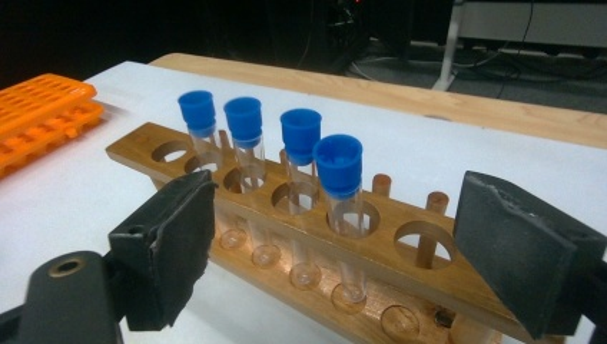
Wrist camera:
more distant: the test tube at x=338, y=149 or the smooth blue plastic cap at x=244, y=108	smooth blue plastic cap
straight-line distance the smooth blue plastic cap at x=244, y=108 to the test tube at x=338, y=149 (centimeters)	5.1
the smooth blue plastic cap at x=244, y=108 actual length (centimeters)	2.2
